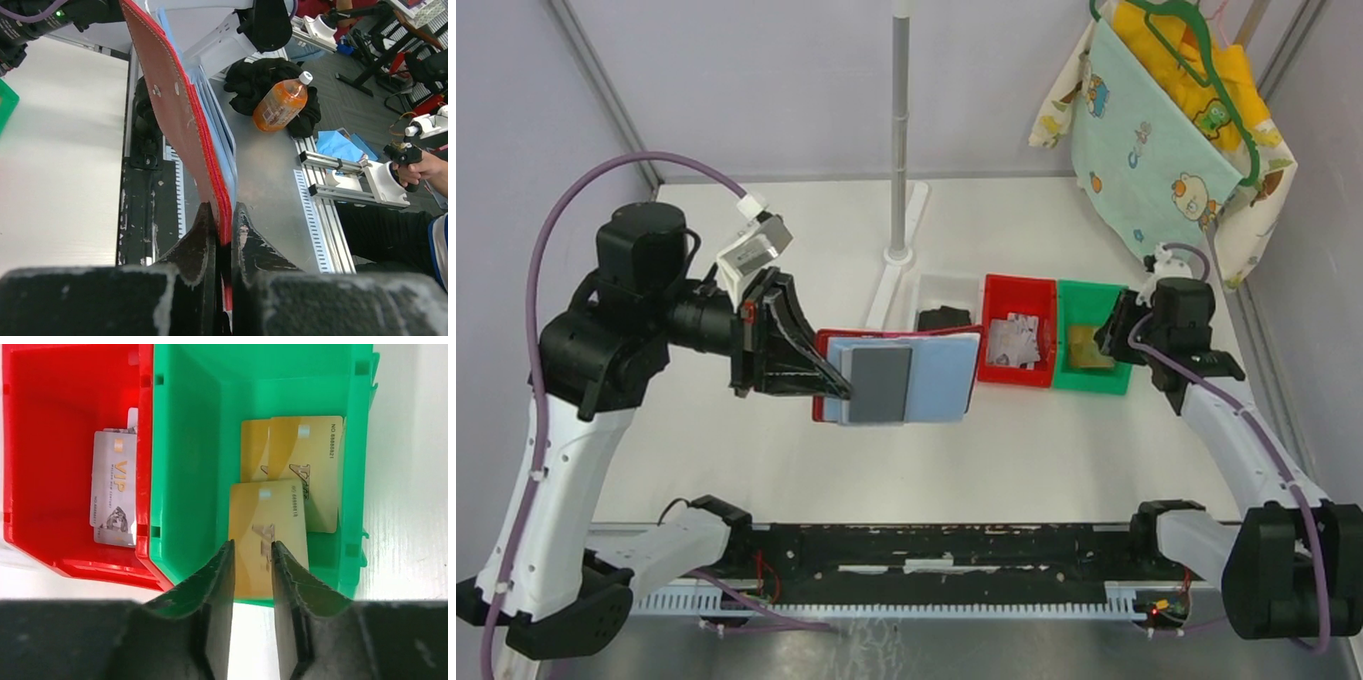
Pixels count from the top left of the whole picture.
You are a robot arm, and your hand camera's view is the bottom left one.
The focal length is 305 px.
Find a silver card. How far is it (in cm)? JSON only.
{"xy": [114, 487], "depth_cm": 26.4}
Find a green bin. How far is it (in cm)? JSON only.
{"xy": [191, 448], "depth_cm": 19.9}
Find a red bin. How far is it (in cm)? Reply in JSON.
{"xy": [51, 448], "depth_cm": 23.4}
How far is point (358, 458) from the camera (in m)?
0.149
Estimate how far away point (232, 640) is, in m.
0.254
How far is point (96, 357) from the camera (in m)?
0.204
